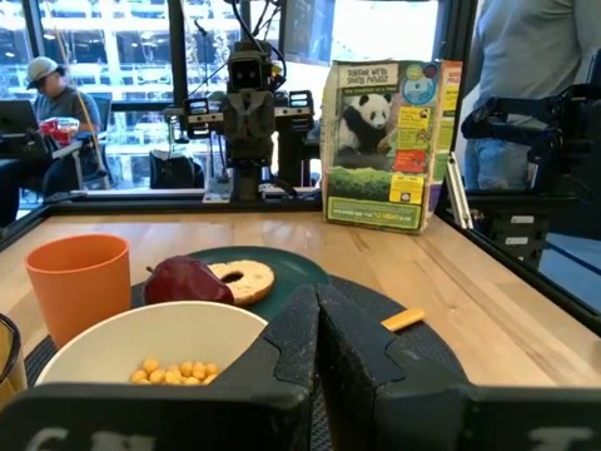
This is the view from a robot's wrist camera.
Depth of the spot at (343, 93) from the viewer? Give it in centimetres. Just the number. 64.2
Is the camera more than 100 centimeters away from the spot at (11, 110)? Yes
I'd like the distance from the camera to the spot at (347, 155). Give it in centimetres. Just the number. 66.9
Which is farther from the spot the photo was taken from, the spot at (11, 127) or the spot at (251, 335)? spot at (11, 127)
What's the length of the vector from the spot at (347, 155) to the spot at (65, 212)? Give it in centimetres. Just the number. 52.1
